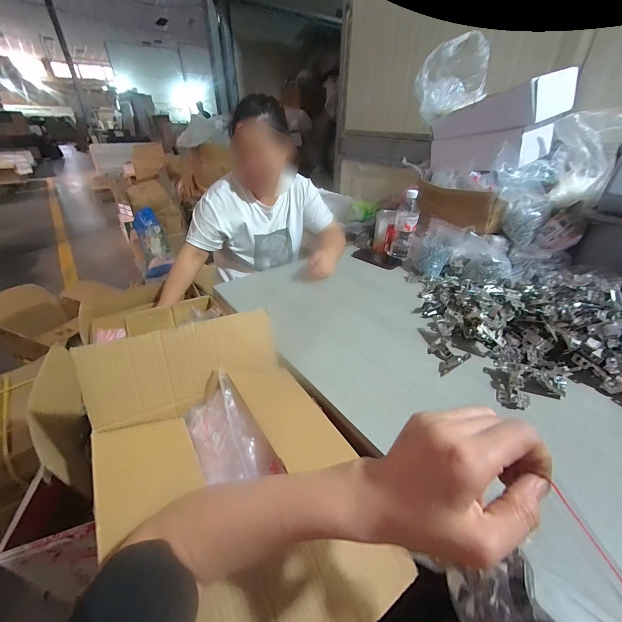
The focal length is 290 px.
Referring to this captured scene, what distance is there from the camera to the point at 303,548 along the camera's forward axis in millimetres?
327

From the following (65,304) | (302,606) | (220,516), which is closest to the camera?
(220,516)

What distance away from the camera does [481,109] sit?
31.95 inches

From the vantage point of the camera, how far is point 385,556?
0.36 metres

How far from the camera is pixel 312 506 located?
224 millimetres

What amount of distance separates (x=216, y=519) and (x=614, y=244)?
1002mm

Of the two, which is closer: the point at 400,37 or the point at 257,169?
the point at 257,169

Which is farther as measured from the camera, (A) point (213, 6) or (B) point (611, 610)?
(A) point (213, 6)

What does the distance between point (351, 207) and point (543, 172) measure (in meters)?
0.66

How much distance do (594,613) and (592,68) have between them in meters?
1.17

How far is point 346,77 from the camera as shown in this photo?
1.35 m

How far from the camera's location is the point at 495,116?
79.1 cm

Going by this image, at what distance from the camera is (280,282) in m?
0.85

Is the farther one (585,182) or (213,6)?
(213,6)

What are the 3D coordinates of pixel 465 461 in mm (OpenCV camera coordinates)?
(94, 91, 176)

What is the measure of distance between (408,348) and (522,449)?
1.487 feet

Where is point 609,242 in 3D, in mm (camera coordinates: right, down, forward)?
(735, -169, 714)

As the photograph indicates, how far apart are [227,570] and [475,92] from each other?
3.957 feet

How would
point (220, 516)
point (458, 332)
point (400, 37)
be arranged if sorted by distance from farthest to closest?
point (400, 37) > point (458, 332) > point (220, 516)

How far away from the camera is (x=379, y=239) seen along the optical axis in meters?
1.04

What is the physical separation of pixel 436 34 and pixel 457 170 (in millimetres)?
535

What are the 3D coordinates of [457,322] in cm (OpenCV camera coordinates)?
(31.7, 2.4, 62.7)

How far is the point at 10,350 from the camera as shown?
1.27 metres
